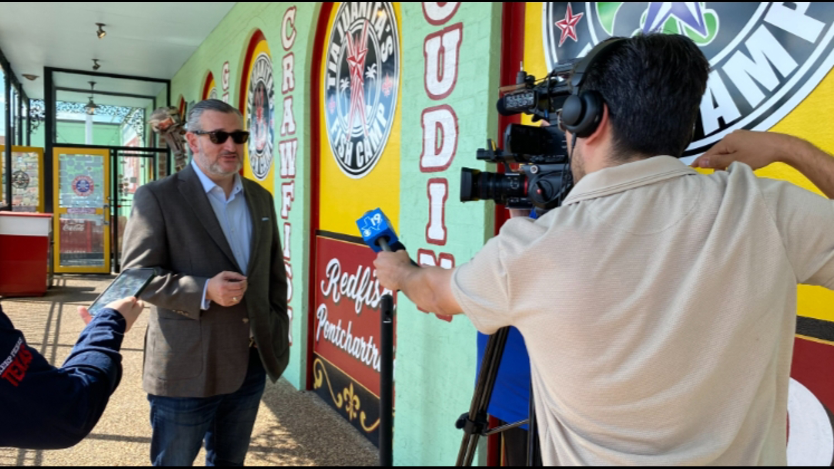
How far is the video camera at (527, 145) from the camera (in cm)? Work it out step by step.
Edges: (522, 70), (521, 208)
Real size ≈ 30.1 cm
Size in the image = √((522 − 521)² + (208 − 70)²) = 138 px
Focal length ≈ 580 px
Distance from the camera = focal length × real size ÷ size in the image = 580 × 30.1 ÷ 138 = 126.5 cm
